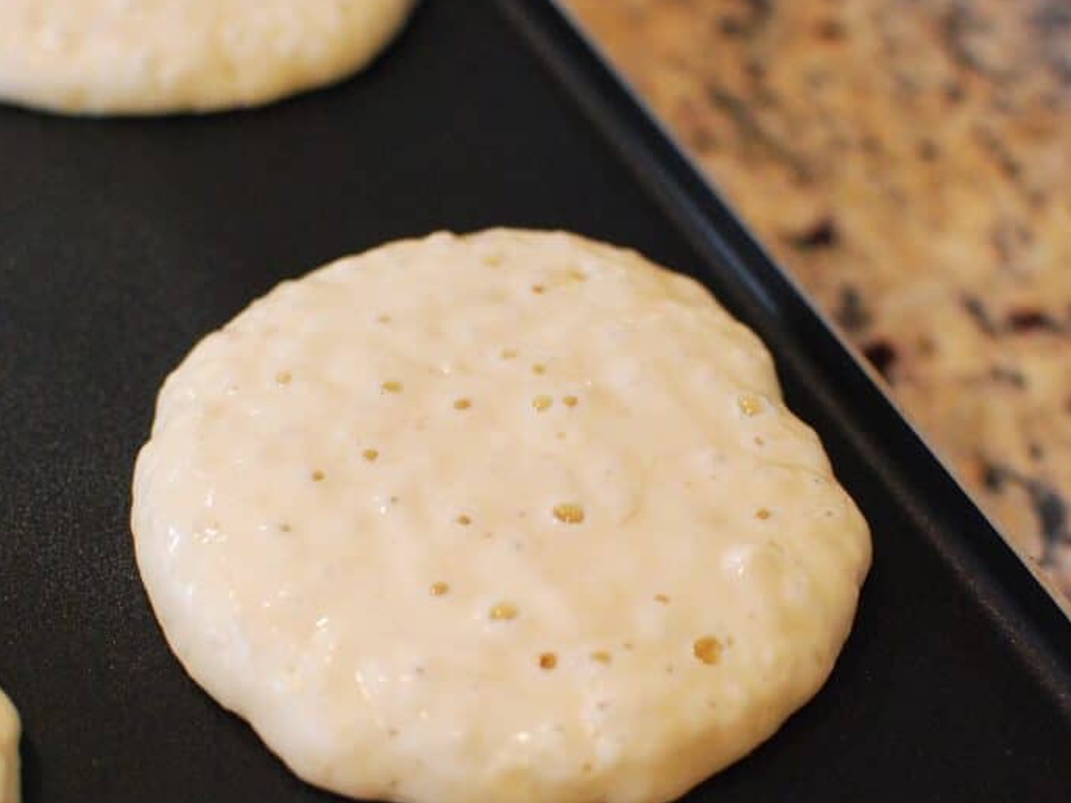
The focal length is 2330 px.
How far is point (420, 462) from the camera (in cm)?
33.5
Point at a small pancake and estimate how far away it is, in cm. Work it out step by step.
Location: (496, 530)
Endpoints: (137, 473), (859, 582)
Size in the image = sqrt((859 - 137)^2 + (582 - 473)^2) = 730 px
Real size ≈ 10.3 cm
Distance from the camera = focal length * real size / size in the image = 2330 * 10.3 / 730 = 32.9 cm
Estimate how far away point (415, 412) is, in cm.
34.1
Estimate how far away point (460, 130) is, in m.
0.40
